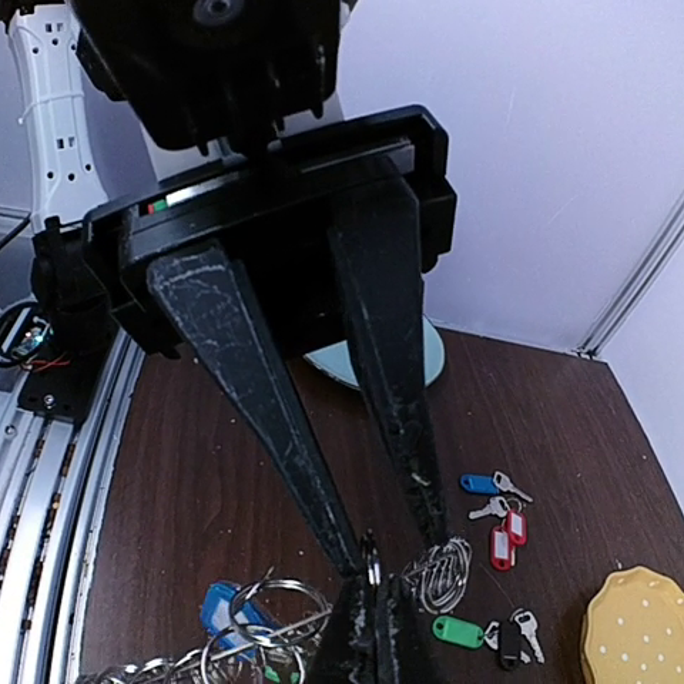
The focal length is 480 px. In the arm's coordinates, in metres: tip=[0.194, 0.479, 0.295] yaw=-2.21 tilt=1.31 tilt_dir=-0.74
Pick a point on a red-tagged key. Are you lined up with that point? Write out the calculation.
Red-tagged key: pixel (502, 549)
Where the gripper would land, going straight down: below the image
Error right in the image ≈ 0.231 m
Error up in the image ≈ 0.163 m
Image right, in the arm's axes = (cos(yaw), sin(yaw)) = (cos(-2.21), sin(-2.21)) = (-0.597, -0.803)
Image up, in the arm's axes = (-sin(yaw), cos(yaw)) = (0.803, -0.597)
Move = error right × image right + error up × image up = 0.231 × (-0.597, -0.803) + 0.163 × (0.803, -0.597) = (-0.007, -0.283) m
Target = tip + move = (0.194, 0.479) + (-0.007, -0.283) = (0.187, 0.196) m
Distance to move = √((-0.007)² + (-0.283)²) = 0.283 m
Lined up (within 0.02 m)? 0.283 ≥ 0.02, so no
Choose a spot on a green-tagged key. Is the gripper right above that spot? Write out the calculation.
Green-tagged key: pixel (452, 630)
Where the gripper would land, going straight down: below the image
Error right in the image ≈ 0.168 m
Error up in the image ≈ 0.079 m
Image right, in the arm's axes = (cos(yaw), sin(yaw)) = (cos(-2.21), sin(-2.21)) = (-0.597, -0.803)
Image up, in the arm's axes = (-sin(yaw), cos(yaw)) = (0.803, -0.597)
Move = error right × image right + error up × image up = 0.168 × (-0.597, -0.803) + 0.079 × (0.803, -0.597) = (-0.037, -0.182) m
Target = tip + move = (0.194, 0.479) + (-0.037, -0.182) = (0.157, 0.297) m
Distance to move = √((-0.037)² + (-0.182)²) = 0.186 m
Lined up (within 0.02 m)? 0.186 ≥ 0.02, so no
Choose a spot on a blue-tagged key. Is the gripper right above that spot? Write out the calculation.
Blue-tagged key: pixel (473, 483)
Where the gripper would land, going straight down: below the image
Error right in the image ≈ 0.208 m
Error up in the image ≈ 0.237 m
Image right, in the arm's axes = (cos(yaw), sin(yaw)) = (cos(-2.21), sin(-2.21)) = (-0.597, -0.803)
Image up, in the arm's axes = (-sin(yaw), cos(yaw)) = (0.803, -0.597)
Move = error right × image right + error up × image up = 0.208 × (-0.597, -0.803) + 0.237 × (0.803, -0.597) = (0.066, -0.309) m
Target = tip + move = (0.194, 0.479) + (0.066, -0.309) = (0.260, 0.170) m
Distance to move = √(0.066² + (-0.309)²) = 0.316 m
Lined up (within 0.02 m)? 0.316 ≥ 0.02, so no
